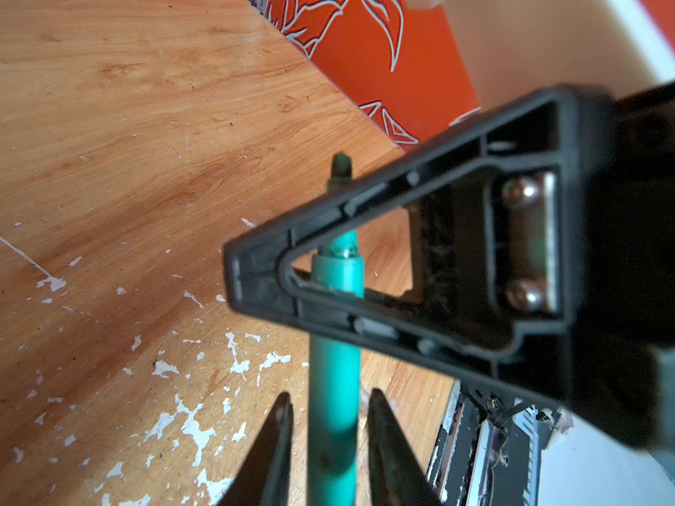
depth of point [148, 439] = 20 centimetres
more distant: point [100, 350] or the green pen located at [336, 368] = Point [100, 350]
sensor-to-point [444, 83] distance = 56 centimetres
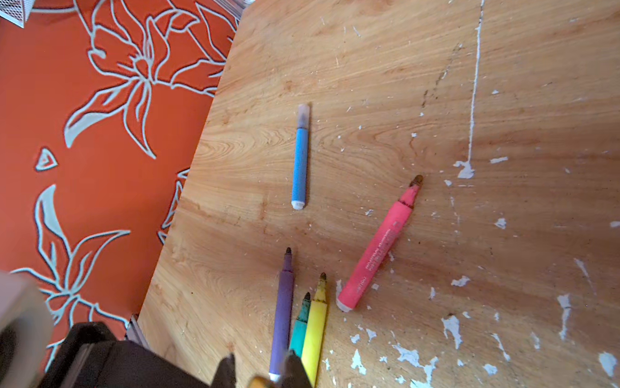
depth of the pink pen located at [379, 249] = 27 centimetres
more distant: point [119, 168] or point [568, 380] = Point [119, 168]
sensor-to-point [250, 357] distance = 34 centimetres
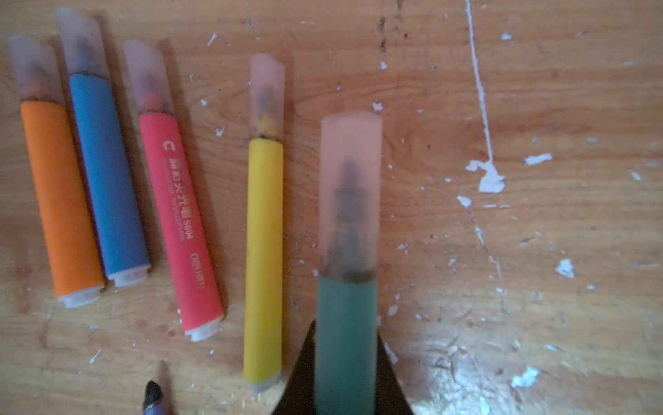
depth of point [83, 114] = 11 centimetres
sensor-to-point [613, 343] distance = 9 centimetres
